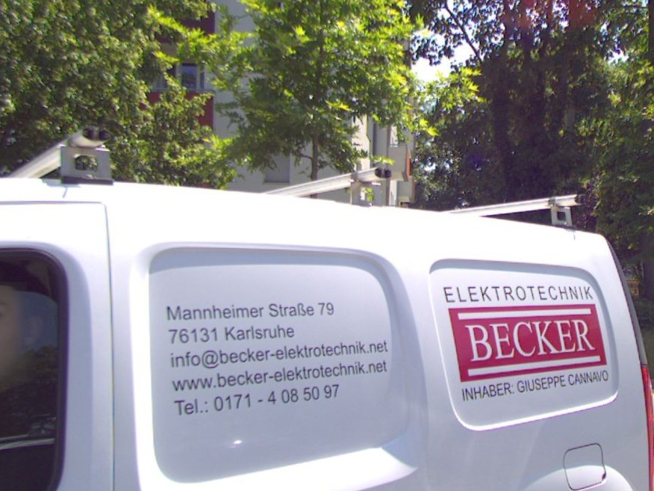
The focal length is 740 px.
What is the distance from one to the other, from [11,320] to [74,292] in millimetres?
190

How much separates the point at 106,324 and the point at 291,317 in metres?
0.47

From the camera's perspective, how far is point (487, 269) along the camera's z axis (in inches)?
94.8

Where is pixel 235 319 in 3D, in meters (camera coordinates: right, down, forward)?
(-0.22, 0.17, 1.84)

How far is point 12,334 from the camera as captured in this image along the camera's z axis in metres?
1.84

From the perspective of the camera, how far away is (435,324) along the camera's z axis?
2.26 metres

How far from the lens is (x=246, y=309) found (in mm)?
1945

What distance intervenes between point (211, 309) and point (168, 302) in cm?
12

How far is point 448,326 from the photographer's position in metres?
2.26

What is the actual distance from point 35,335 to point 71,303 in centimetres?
16

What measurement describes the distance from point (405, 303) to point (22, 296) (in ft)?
3.40

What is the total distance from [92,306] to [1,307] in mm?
176

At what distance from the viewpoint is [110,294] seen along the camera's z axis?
1723 millimetres

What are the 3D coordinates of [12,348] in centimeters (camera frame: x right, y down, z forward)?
(-72, 24, 184)

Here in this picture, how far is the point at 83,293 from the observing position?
5.61 feet

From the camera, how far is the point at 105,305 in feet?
5.61

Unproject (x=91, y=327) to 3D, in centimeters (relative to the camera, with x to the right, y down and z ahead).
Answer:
(-49, 17, 166)

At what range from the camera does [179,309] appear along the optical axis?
71.7 inches
